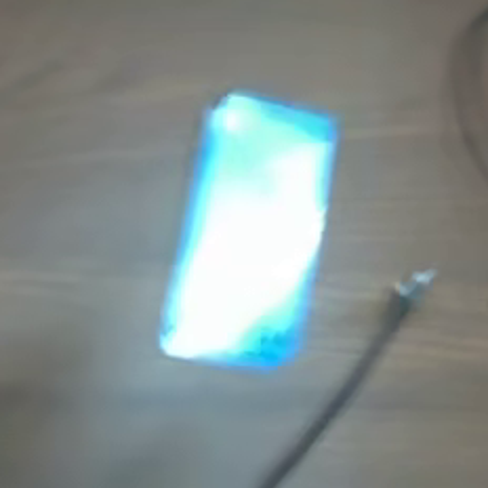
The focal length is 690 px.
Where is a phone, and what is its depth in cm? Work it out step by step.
Location: (238, 293)
Endpoints: (225, 364), (276, 102)
Span in the image = √((276 - 225)² + (364 - 102)²) = 267 px
Physical span ≈ 17.1 cm
Distance = focal length × physical span / span in the image = 690 × 17.1 / 267 = 44.2 cm
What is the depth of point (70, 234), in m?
0.409
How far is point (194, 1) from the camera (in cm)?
43.9
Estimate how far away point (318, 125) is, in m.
0.446
